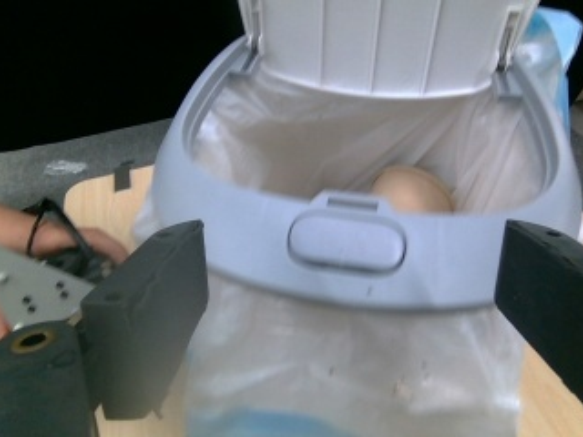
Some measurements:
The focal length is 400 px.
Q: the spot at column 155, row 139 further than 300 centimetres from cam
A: No
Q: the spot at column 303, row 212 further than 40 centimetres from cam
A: No
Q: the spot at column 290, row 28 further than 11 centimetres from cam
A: Yes
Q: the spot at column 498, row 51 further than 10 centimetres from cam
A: Yes
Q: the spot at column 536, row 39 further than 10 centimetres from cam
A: Yes
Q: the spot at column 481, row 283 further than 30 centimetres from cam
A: No
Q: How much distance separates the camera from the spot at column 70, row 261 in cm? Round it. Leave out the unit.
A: 31
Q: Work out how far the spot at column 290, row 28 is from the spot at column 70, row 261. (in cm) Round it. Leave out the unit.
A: 23
